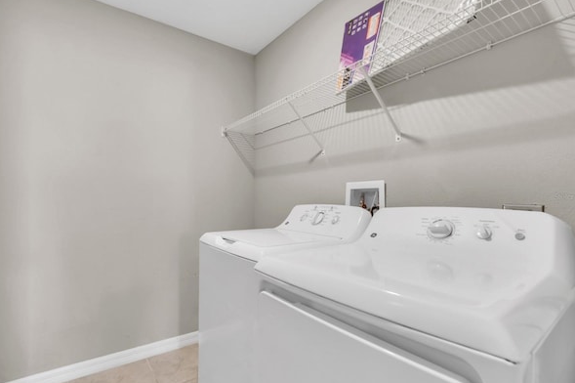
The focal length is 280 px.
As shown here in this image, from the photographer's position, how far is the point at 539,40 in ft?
3.39

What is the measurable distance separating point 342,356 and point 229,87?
2.31 metres

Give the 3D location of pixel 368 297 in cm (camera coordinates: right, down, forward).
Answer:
(17, 22, 59)

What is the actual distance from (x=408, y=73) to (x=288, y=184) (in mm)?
1078

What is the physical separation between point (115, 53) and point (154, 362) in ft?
7.11

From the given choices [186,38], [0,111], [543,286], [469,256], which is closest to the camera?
[543,286]

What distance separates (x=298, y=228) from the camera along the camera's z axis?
158 cm

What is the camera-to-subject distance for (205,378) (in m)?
1.41

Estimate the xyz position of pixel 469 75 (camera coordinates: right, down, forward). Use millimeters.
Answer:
(755, -482, 1204)

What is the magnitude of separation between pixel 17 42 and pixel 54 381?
2.04 m

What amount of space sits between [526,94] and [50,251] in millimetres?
2506

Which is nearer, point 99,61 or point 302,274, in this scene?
point 302,274

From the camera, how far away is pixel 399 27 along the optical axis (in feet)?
4.31

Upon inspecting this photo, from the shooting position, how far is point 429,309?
50 cm

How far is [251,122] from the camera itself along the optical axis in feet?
8.25

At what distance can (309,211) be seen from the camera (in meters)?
1.60

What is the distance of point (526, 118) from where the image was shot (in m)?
1.05

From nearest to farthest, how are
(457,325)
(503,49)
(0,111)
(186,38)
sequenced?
(457,325), (503,49), (0,111), (186,38)

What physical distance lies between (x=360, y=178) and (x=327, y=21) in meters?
1.09

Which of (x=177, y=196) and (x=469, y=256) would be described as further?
(x=177, y=196)

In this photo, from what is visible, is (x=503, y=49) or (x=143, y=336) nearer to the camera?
(x=503, y=49)

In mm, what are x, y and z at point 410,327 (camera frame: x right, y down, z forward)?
(224, 249, 516)

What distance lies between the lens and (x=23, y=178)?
160 cm
